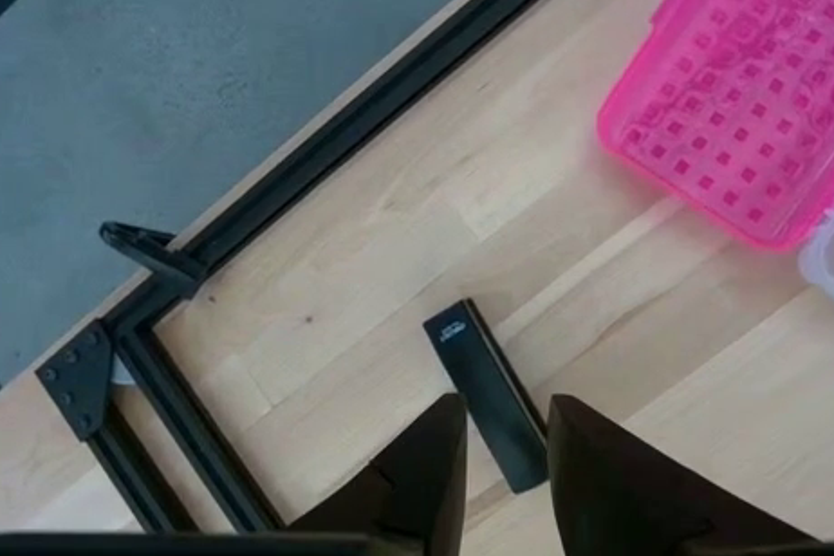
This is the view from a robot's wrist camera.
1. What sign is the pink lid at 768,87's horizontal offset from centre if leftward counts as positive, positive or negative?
negative
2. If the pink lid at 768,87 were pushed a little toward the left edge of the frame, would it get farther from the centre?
no
